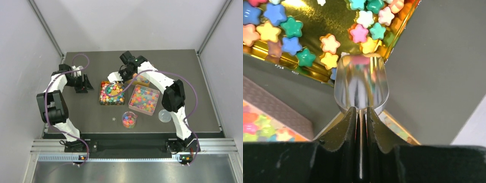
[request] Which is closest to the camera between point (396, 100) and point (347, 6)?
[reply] point (347, 6)
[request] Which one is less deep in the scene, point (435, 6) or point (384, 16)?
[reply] point (384, 16)
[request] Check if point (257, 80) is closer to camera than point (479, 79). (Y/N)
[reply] Y
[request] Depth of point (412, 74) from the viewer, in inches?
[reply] 12
